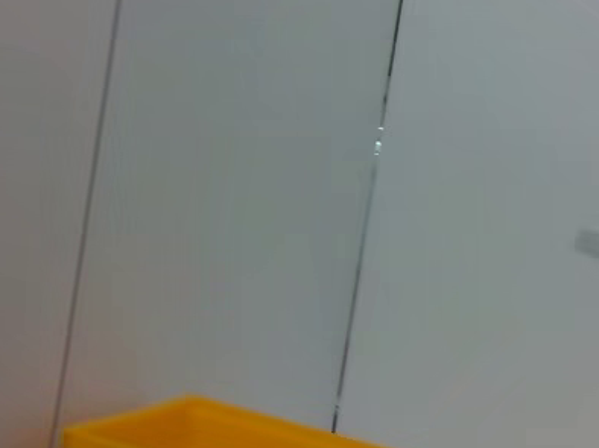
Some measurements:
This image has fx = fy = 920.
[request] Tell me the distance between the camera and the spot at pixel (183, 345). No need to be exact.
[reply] 63 cm
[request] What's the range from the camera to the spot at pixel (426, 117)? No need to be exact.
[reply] 86 cm
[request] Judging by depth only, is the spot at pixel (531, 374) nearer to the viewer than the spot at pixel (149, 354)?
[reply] no
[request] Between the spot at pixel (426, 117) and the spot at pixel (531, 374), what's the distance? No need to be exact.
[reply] 25 cm
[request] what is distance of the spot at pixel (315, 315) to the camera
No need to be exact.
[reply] 81 cm
